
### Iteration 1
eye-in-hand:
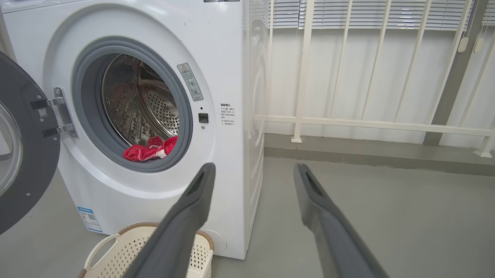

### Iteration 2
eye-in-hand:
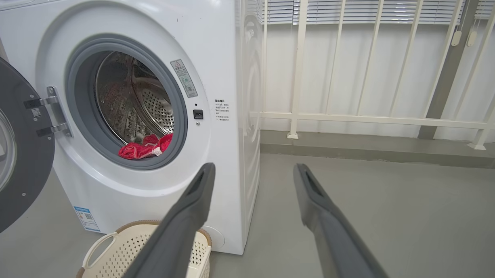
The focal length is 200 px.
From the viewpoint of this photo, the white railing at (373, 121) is 51.5 inches away.
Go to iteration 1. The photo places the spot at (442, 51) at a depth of 44.9 inches.
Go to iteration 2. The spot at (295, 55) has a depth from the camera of 54.4 inches.
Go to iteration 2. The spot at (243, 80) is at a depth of 18.3 inches.
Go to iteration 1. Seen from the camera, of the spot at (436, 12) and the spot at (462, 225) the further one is the spot at (436, 12).
